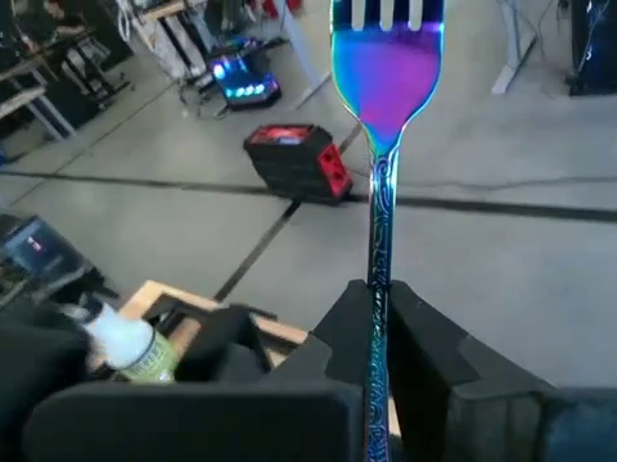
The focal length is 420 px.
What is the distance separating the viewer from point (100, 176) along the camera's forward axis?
3.776 meters

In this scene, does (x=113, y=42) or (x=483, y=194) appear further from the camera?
(x=113, y=42)

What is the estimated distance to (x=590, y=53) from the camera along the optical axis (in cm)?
182.4

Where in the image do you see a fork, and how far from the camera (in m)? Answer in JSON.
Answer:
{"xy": [379, 77], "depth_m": 0.096}

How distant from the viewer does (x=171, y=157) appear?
3464 millimetres

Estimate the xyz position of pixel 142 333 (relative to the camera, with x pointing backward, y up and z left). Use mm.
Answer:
(-584, -139, 224)

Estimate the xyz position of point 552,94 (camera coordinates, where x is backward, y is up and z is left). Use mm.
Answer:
(-2024, 699, -1244)

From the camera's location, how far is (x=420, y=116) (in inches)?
93.80

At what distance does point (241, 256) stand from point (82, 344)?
1995 mm

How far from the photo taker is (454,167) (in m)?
1.929

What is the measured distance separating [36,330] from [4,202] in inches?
205.22

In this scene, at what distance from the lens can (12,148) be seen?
5.201 meters

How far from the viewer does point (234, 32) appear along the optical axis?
345.7 centimetres

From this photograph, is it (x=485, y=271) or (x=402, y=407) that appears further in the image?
(x=485, y=271)

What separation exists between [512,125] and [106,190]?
3.043 metres

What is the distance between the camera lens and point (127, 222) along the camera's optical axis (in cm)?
291.8

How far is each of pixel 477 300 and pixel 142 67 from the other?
5.859 meters

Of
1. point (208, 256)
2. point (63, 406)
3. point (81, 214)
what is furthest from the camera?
point (81, 214)
